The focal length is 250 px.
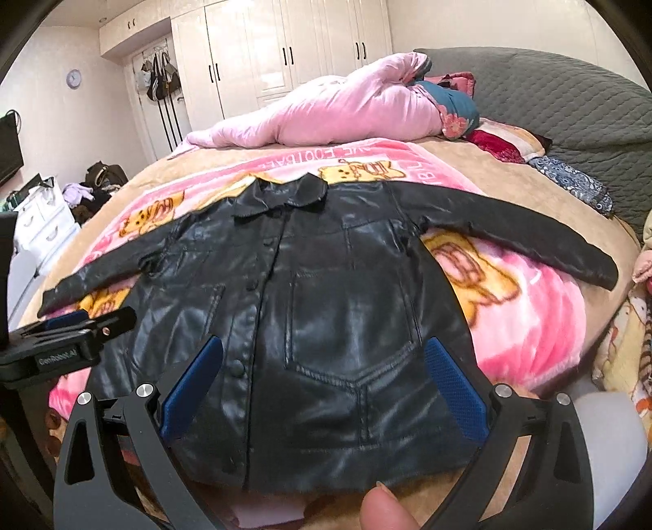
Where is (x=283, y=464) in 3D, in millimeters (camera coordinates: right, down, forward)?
(-33, 162, 158)

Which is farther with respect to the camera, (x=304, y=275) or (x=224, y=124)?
(x=224, y=124)

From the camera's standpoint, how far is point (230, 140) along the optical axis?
3.692ft

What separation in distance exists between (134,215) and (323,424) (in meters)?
0.754

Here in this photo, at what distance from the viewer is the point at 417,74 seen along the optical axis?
875mm

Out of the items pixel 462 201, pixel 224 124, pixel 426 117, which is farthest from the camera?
pixel 224 124

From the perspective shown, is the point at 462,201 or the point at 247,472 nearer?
the point at 247,472

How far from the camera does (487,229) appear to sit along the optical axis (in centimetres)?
29.5

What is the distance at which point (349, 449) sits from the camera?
16.3 cm

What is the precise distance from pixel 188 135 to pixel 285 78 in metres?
1.344

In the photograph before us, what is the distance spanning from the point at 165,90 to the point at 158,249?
3291mm

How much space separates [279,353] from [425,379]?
136 mm

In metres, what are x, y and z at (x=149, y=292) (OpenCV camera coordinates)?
(-0.266, 0.037, 0.314)

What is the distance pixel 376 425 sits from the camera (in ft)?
0.568

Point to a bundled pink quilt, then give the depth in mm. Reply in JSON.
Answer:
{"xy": [338, 110], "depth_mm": 782}

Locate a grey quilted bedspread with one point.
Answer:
(571, 98)

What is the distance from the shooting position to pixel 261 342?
0.776 feet

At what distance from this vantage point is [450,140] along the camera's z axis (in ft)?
3.010

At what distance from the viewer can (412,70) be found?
84.8 cm
